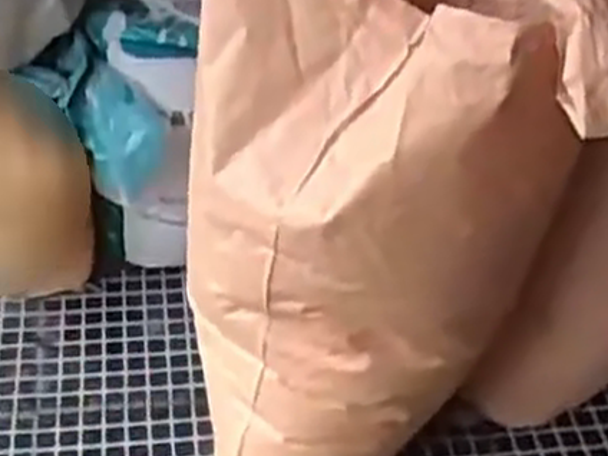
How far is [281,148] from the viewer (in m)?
1.160

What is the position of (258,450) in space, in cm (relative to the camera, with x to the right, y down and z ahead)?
(-5.4, 25.9, 131.5)

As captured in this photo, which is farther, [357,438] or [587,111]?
[357,438]

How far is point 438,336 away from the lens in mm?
1232

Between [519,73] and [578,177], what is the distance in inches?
11.44

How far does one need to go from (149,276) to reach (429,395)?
0.537 meters

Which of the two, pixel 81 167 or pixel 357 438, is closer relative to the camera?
pixel 357 438

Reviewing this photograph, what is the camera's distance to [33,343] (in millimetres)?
1550

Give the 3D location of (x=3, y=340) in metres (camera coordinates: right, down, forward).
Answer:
(-0.424, 0.158, 1.550)

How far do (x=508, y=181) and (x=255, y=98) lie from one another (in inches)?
10.83

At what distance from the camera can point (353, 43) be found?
113.7 cm

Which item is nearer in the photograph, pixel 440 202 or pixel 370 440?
pixel 440 202

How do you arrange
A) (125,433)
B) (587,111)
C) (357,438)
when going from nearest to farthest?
1. (587,111)
2. (357,438)
3. (125,433)

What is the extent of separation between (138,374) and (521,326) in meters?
0.518

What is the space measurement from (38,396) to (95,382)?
0.079m

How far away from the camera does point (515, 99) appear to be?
1.038m

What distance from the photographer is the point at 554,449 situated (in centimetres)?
148.1

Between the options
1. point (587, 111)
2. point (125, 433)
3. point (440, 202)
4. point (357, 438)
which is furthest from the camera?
point (125, 433)

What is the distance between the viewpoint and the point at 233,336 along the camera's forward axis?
4.222 ft

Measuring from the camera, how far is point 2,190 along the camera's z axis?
156.1cm

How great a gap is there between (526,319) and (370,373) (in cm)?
27.4

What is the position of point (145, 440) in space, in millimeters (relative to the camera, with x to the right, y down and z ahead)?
(-207, 275, 1451)

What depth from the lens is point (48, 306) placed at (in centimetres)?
161.2
